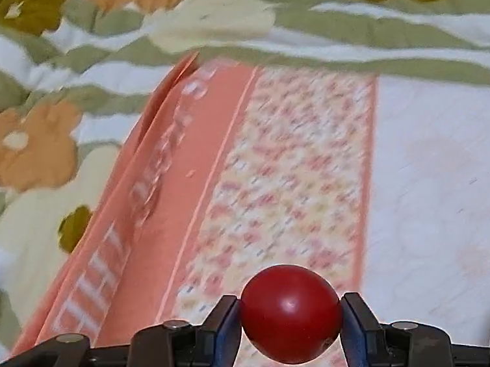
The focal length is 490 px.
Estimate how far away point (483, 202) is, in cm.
32.3
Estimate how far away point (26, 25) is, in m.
0.842
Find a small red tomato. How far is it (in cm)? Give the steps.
Position in the image: (290, 313)
Opposite edges: (253, 276), (326, 349)
Size in pixels = sqrt((326 - 253)^2 + (349 - 276)^2) = 103 px
Physical size: about 3.1 cm
Distance from the camera = focal length * physical size / size in pixels = 490 * 3.1 / 103 = 14.7 cm
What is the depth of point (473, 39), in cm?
80.3
